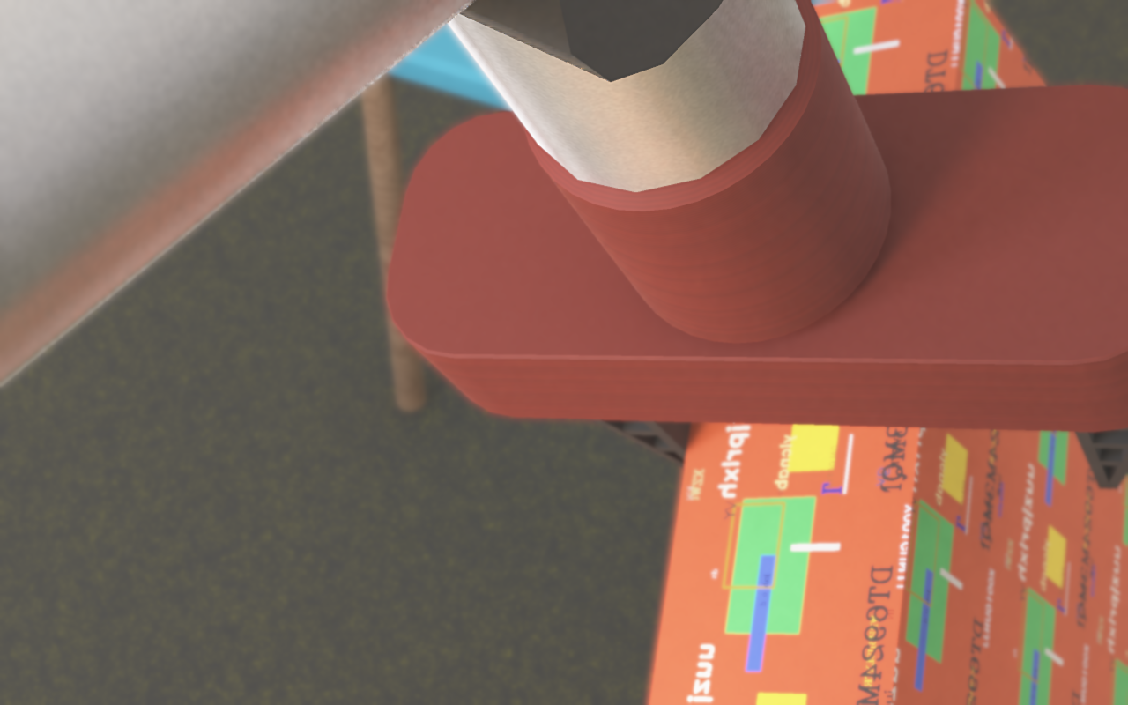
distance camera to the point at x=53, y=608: 1.66 m
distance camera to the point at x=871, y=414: 0.34 m
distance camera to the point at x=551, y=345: 0.34 m
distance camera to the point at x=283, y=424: 1.80 m
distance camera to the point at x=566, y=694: 1.61 m
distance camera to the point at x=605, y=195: 0.28 m
